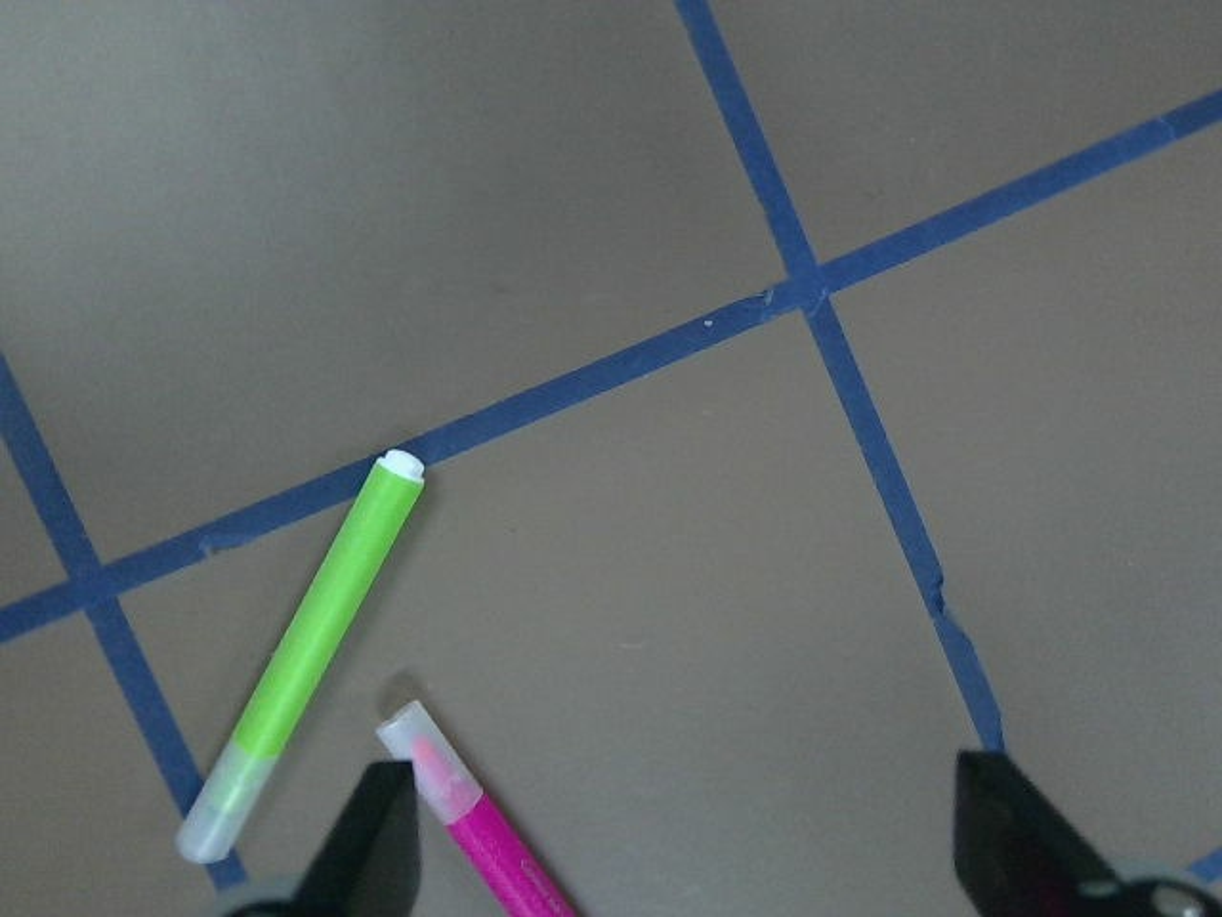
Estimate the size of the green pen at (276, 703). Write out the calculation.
True size ≈ 13.4 cm
Endpoints: (193, 860), (410, 454)
Size in the image = √((410 - 193)² + (860 - 454)²) = 460 px
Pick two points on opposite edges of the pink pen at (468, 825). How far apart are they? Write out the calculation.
True size ≈ 1.5 cm
Endpoints: (454, 837), (495, 806)
Size in the image = √((495 - 454)² + (837 - 806)²) = 51 px
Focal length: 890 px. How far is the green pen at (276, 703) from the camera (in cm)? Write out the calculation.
Depth = focal length · true size / size in the image = 890 · 13.4 / 460 = 25.9 cm
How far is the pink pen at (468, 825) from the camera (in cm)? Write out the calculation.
Depth = focal length · true size / size in the image = 890 · 1.5 / 51 = 26.2 cm
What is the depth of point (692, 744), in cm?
28.6
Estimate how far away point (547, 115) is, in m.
0.277
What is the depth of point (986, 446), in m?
0.293
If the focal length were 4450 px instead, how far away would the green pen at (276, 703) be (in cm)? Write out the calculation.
Depth = focal length · true size / size in the image = 4450 · 13.4 / 460 = 129.6 cm
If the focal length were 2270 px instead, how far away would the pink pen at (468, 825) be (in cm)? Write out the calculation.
Depth = focal length · true size / size in the image = 2270 · 1.5 / 51 = 66.8 cm
